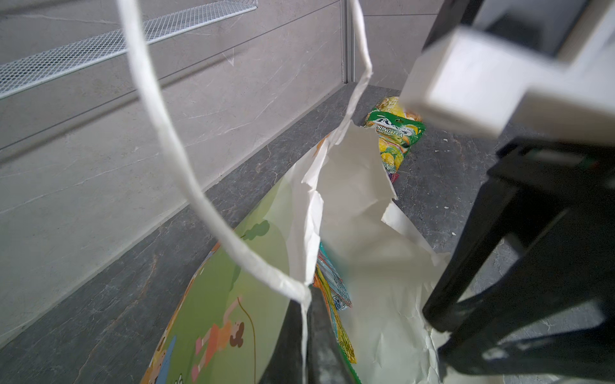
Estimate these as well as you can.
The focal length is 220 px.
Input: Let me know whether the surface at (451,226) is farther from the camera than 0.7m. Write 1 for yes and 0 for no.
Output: 0
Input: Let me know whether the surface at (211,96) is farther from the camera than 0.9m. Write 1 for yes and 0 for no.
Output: 0
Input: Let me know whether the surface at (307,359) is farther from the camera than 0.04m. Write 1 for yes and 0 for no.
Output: 1
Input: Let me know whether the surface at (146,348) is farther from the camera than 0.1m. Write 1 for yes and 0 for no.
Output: 1
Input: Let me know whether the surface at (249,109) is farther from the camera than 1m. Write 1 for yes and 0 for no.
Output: 0
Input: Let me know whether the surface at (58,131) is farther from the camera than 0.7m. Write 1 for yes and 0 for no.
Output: 0
